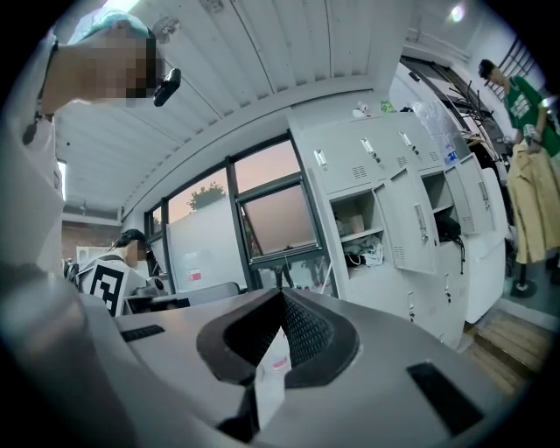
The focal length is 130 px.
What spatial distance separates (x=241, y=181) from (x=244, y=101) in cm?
102.0

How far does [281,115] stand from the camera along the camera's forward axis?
4.179 feet

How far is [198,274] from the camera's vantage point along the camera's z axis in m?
0.974

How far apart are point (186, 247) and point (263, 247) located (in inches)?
51.09

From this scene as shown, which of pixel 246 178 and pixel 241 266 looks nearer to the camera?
pixel 241 266

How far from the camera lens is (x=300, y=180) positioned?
141.5 centimetres

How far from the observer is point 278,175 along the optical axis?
158.1cm

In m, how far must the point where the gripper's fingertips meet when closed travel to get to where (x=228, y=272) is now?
1.693

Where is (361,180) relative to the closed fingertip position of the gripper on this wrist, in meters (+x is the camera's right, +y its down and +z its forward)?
(0.432, -0.278, 0.505)

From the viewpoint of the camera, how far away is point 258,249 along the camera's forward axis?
1599 millimetres

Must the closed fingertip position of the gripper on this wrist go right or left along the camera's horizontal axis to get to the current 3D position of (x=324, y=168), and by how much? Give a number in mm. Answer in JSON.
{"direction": "right", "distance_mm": 245}

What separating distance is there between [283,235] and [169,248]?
209.6 centimetres

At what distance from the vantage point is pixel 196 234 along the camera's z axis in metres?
1.779

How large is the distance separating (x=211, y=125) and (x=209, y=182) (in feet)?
2.689

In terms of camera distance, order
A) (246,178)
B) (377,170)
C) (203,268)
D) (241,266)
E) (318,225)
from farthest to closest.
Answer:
(246,178) > (241,266) > (318,225) > (203,268) > (377,170)

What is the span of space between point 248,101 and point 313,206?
1479 millimetres

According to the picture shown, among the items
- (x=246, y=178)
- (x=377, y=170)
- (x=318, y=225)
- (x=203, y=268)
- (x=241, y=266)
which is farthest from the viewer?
(x=246, y=178)

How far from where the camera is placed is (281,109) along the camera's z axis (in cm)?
126.9

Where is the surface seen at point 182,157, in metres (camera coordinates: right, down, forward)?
(-1.423, -0.968, 1.546)

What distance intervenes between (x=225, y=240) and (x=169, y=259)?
1.382m

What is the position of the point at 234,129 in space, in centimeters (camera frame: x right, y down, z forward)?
(-56.2, -115.9, 139.0)

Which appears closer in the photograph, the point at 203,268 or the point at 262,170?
the point at 203,268

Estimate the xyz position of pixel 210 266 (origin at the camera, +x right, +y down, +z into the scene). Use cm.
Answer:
(-62.0, 38.1, 106.5)

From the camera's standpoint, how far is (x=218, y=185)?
70.04 inches

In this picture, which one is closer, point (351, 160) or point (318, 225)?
point (351, 160)

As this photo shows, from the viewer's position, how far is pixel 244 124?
135.8 cm

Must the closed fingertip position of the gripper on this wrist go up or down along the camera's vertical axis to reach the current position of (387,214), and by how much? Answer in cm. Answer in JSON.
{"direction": "up", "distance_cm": 9.6}
